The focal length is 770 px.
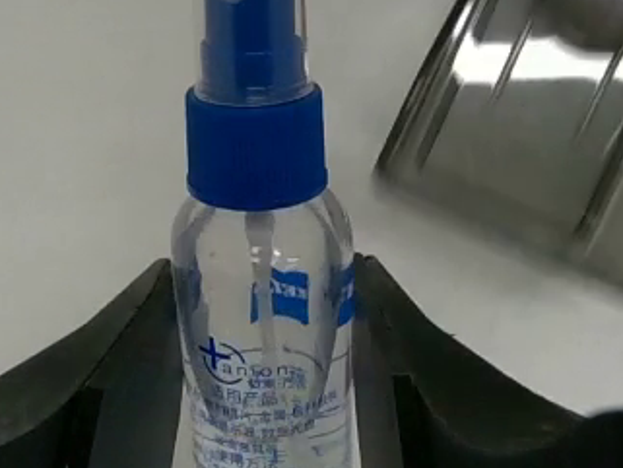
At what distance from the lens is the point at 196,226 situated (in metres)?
0.131

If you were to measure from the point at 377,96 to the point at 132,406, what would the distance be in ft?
0.672

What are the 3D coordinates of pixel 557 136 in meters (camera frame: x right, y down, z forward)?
(0.076, -0.030, 0.235)

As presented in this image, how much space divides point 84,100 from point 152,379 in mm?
216

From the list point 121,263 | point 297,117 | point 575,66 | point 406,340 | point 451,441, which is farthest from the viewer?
point 121,263

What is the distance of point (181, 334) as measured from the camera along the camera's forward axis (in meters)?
0.142

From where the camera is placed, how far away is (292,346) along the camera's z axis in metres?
0.133

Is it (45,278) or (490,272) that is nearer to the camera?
(490,272)

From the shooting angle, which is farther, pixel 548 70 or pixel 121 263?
pixel 121 263

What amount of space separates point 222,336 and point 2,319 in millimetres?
210

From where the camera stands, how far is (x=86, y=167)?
302mm

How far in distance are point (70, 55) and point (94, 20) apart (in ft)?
0.055

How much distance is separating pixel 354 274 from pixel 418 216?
0.500 feet

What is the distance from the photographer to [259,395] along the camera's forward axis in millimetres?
135

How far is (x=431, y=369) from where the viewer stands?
0.299 feet

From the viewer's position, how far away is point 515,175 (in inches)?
9.36

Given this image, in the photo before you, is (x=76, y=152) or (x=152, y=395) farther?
(x=76, y=152)

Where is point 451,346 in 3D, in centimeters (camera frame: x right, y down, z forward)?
(1.8, 1.4, 9.9)

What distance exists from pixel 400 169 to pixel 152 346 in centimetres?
16.6

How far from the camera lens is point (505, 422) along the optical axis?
73 mm

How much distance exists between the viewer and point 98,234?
303 millimetres

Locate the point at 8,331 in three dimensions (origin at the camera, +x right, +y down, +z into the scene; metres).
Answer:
(-0.122, 0.039, 0.311)

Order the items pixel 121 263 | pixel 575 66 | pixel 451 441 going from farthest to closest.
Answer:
pixel 121 263, pixel 575 66, pixel 451 441
